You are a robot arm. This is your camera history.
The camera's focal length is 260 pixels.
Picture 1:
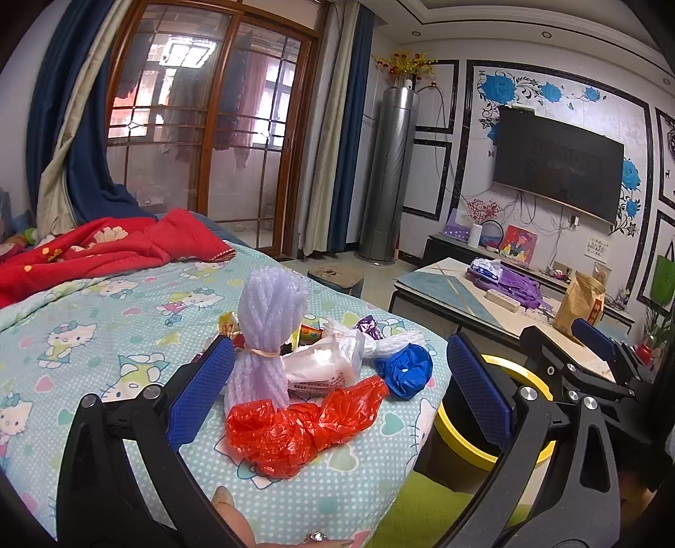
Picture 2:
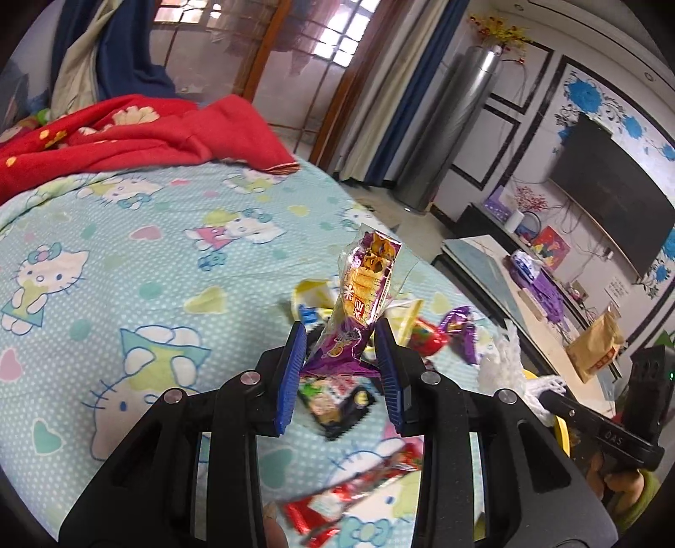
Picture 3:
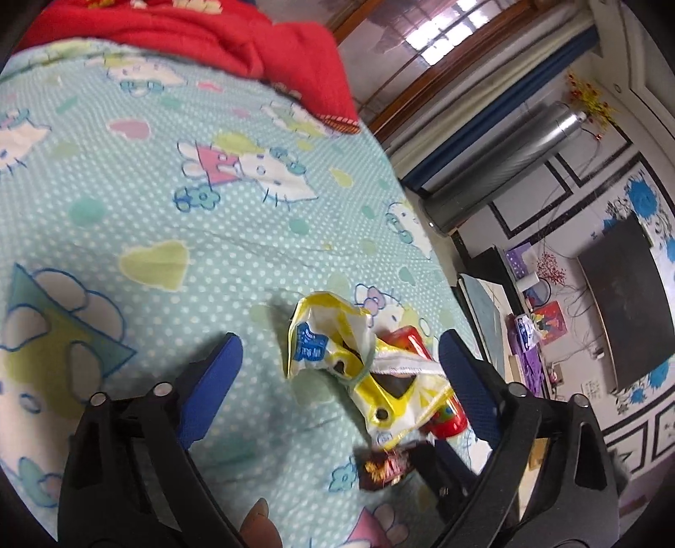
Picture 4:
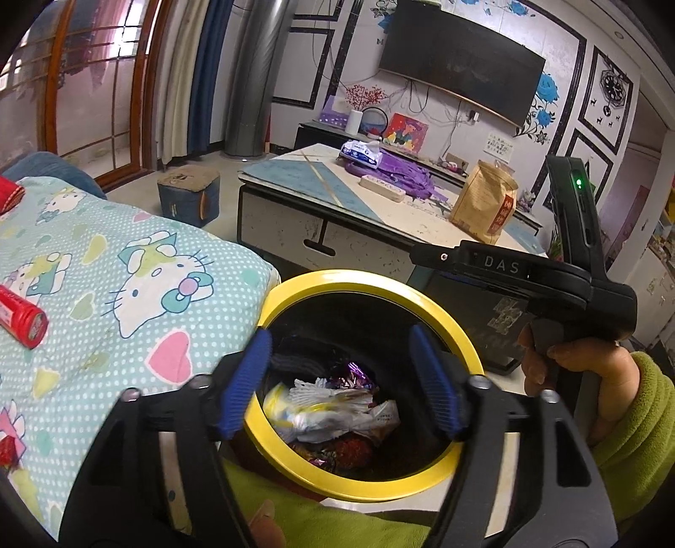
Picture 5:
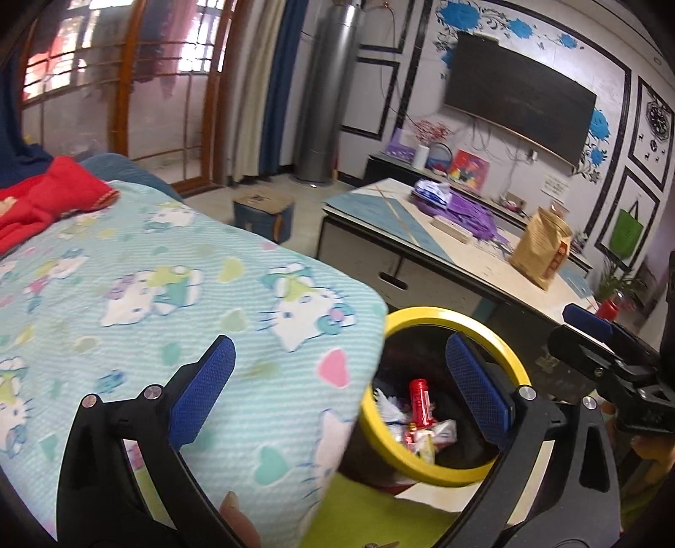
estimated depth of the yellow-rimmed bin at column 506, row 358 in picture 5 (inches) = 12.8
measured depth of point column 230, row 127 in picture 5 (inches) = 66.5
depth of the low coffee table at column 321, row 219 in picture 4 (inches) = 29.1
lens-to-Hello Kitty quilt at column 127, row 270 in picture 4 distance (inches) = 6.7
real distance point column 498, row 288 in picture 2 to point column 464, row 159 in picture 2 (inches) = 72.0
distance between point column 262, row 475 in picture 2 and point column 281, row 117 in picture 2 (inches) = 79.3
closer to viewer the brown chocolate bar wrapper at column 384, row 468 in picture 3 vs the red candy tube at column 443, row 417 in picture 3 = brown chocolate bar wrapper
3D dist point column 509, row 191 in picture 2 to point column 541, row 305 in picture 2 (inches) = 57.9
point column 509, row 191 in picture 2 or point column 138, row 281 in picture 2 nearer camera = point column 138, row 281 in picture 2
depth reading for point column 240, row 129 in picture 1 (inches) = 67.3
